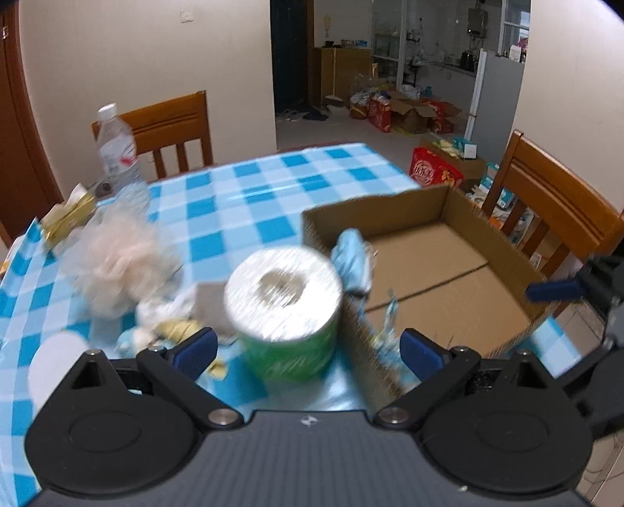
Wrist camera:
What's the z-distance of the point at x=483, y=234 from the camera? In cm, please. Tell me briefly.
36.9 centimetres, roughly.
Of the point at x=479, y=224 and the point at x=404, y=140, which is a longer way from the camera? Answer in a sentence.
The point at x=404, y=140 lies farther out.
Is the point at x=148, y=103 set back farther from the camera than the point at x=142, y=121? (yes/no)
Yes.
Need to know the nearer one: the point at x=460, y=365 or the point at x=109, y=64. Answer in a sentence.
The point at x=460, y=365 is closer to the camera.
